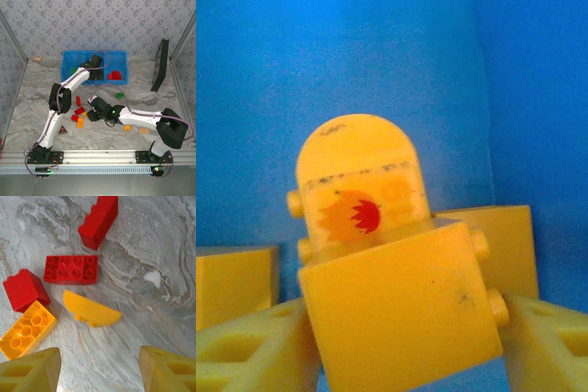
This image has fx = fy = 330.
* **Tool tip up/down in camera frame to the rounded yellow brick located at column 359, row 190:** Up
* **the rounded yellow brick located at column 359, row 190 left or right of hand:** Left
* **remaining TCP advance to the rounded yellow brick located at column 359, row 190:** 24 millimetres
